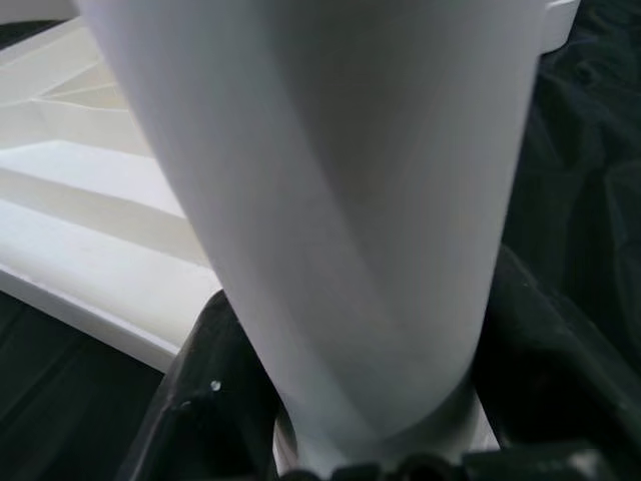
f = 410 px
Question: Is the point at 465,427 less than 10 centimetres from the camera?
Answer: yes

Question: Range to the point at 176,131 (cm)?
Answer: 5.2

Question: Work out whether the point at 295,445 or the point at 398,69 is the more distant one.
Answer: point at 295,445

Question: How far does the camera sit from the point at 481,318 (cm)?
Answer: 5.9

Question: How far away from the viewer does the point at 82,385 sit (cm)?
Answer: 17.1

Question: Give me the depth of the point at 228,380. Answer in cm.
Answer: 5.7

